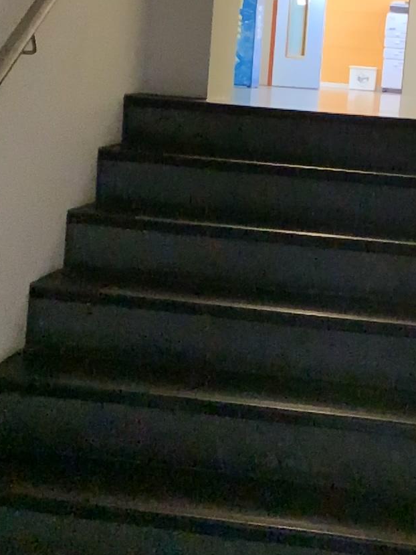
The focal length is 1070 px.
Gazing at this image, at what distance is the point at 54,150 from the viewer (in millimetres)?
2998

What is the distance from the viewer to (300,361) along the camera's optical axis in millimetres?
2777

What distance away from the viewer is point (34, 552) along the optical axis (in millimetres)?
2395

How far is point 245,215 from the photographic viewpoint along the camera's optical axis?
3213mm

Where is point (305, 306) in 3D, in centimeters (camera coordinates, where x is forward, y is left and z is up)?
(292, -27, -8)

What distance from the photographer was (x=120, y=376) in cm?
277

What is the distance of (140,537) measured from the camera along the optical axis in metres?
2.39

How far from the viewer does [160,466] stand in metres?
2.58

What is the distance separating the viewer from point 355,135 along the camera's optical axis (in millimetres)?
3476

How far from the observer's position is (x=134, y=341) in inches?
113
